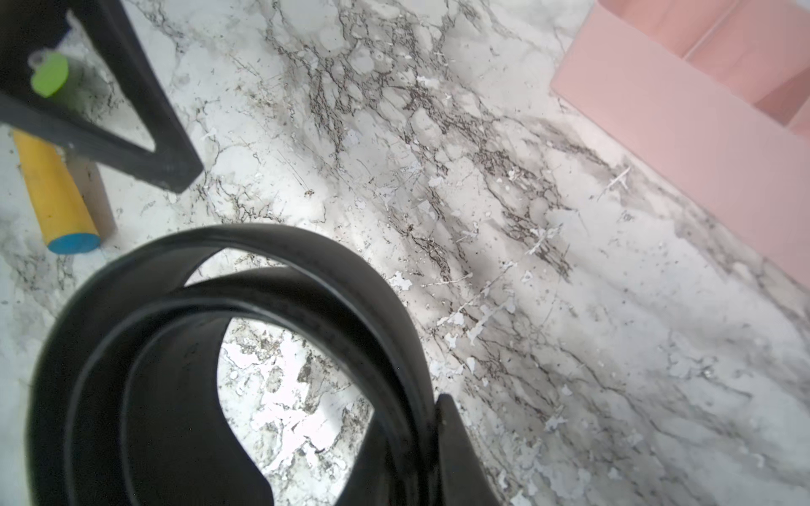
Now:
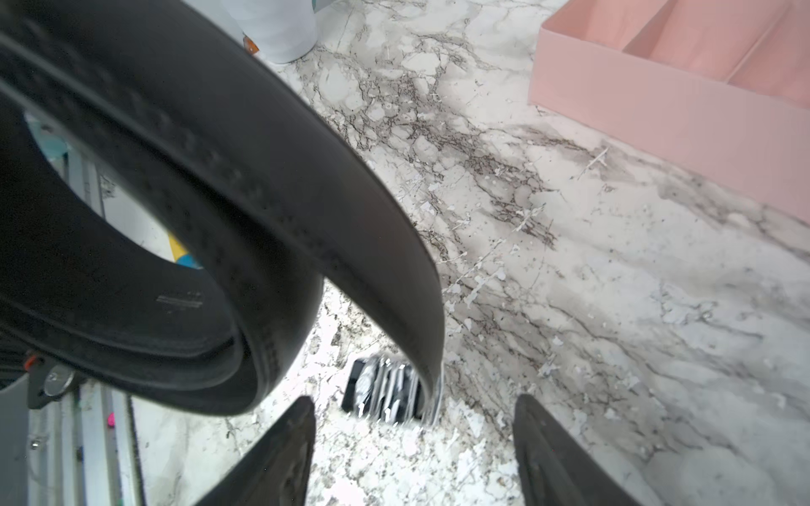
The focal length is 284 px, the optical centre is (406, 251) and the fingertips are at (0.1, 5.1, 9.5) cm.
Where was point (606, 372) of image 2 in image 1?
[612, 428]
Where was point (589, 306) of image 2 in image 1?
[600, 352]
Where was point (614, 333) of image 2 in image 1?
[622, 384]
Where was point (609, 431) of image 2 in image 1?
[611, 492]
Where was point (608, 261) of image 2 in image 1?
[622, 302]
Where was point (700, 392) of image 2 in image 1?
[695, 451]
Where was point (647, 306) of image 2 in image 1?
[655, 357]
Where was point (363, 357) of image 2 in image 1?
[340, 400]
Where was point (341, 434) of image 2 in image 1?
[311, 499]
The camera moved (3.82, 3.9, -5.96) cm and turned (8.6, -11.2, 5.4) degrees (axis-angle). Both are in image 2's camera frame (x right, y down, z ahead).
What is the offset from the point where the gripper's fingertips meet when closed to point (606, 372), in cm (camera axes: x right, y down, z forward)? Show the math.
In image 1: (612, 428)
Lens distortion: small
Without the rotation = (612, 428) rotated by (-8.6, 11.2, -5.4) degrees = (775, 511)
Shift in x = 775 - 606 = 169 px
Pixels from centre = 775 - 406 = 369 px
Depth = (focal length × move right - pixels from centre × move ahead) / shift = (284 × 3.82 - 369 × (-5.96)) / 169 = (1084.88 - (-2199.24)) / 169 = 3284.12 / 169 = 19.4 cm
Right of the camera ≈ 13.7 cm
Down from the camera ≈ 7.8 cm
Offset = (right, down, depth) - fingertips = (13.7, 7.8, 19.4) - (0.1, 5.1, 9.5) = (13.6, 2.7, 9.9) cm
Is that point where the fingertips would close? no
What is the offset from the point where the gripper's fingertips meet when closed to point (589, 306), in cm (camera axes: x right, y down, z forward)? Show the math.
In image 1: (600, 352)
Lens distortion: small
Without the rotation = (600, 352) rotated by (-8.6, 11.2, -5.4) degrees = (729, 401)
Shift in x = 729 - 589 = 140 px
Pixels from centre = 729 - 406 = 323 px
Depth = (focal length × move right - pixels from centre × move ahead) / shift = (284 × 3.82 - 323 × (-5.96)) / 140 = (1084.88 - (-1925.08)) / 140 = 3009.96 / 140 = 21.5 cm
Right of the camera ≈ 13.8 cm
Down from the camera ≈ 3.9 cm
Offset = (right, down, depth) - fingertips = (13.8, 3.9, 21.5) - (0.1, 5.1, 9.5) = (13.7, -1.2, 12.0) cm
Is that point where the fingertips would close? no
